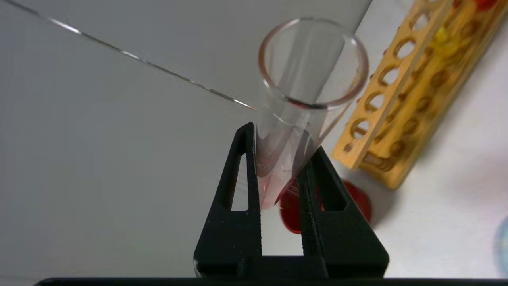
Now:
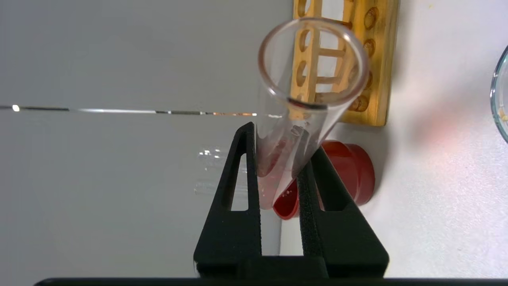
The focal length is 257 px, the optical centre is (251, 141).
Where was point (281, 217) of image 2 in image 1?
[289, 229]
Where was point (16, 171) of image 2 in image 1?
[40, 89]
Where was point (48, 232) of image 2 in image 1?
[48, 156]
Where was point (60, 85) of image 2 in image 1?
[117, 23]
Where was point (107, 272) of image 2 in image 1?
[90, 211]
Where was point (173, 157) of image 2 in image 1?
[193, 130]
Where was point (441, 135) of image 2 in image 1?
[441, 220]
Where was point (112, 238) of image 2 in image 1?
[107, 182]
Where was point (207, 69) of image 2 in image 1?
[256, 64]
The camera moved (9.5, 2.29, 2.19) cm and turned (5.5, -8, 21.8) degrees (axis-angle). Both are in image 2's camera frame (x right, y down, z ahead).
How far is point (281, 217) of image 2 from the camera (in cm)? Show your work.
Match in image 1: (289, 229)
Lens distortion: small
Without the rotation = (289, 229) rotated by (-5.5, 8, -21.8) degrees = (366, 232)
Parallax in x = 366 - 281 = 85 px
Pixels from centre = 366 - 251 = 115 px
Depth = (focal length · move right - pixels from centre · move ahead) / parallax = (257 · 9.5 - 115 · 2.19) / 85 = (2441.5 - 251.85) / 85 = 2189.65 / 85 = 25.8 cm
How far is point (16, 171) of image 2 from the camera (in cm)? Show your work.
Match in image 1: (40, 89)
Lens distortion: small
Without the rotation = (40, 89) rotated by (-5.5, 8, -21.8) degrees = (94, 185)
Parallax in x = 94 - 16 = 78 px
Pixels from centre = 94 - 251 = -157 px
Depth = (focal length · move right - pixels from centre · move ahead) / parallax = (257 · 9.5 - (-157) · 2.19) / 78 = (2441.5 - (-343.83)) / 78 = 2785.33 / 78 = 35.7 cm
